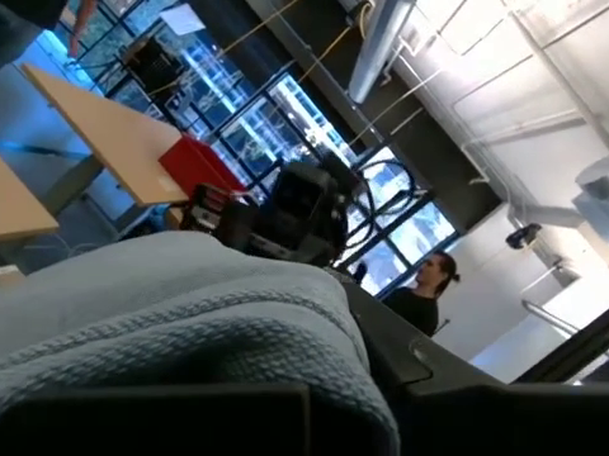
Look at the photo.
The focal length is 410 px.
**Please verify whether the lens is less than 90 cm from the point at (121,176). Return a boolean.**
false

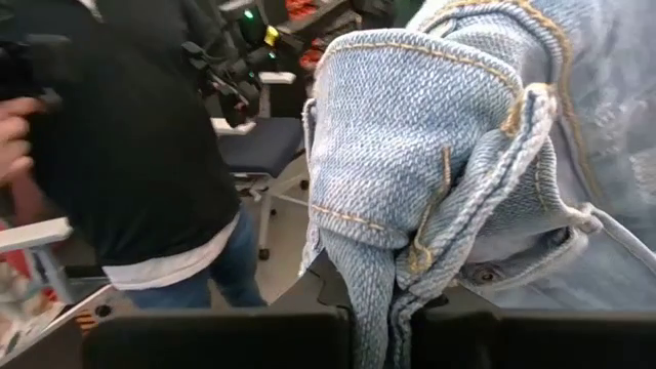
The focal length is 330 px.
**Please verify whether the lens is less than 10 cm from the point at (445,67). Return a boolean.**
true

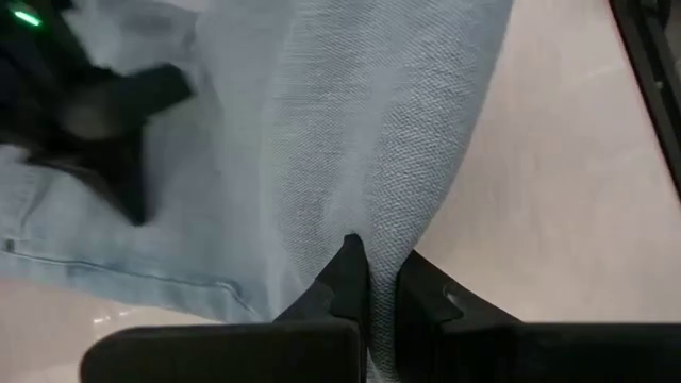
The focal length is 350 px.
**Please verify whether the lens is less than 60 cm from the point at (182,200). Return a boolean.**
true

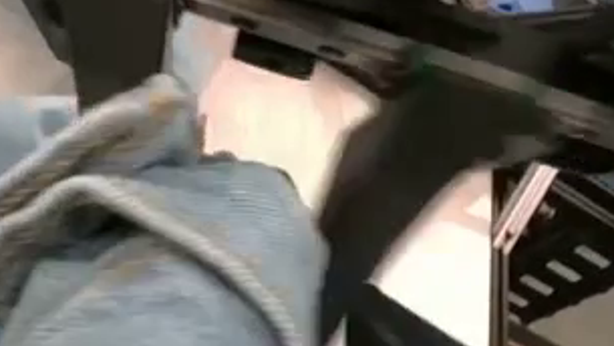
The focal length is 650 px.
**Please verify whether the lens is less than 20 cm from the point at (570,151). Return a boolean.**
true

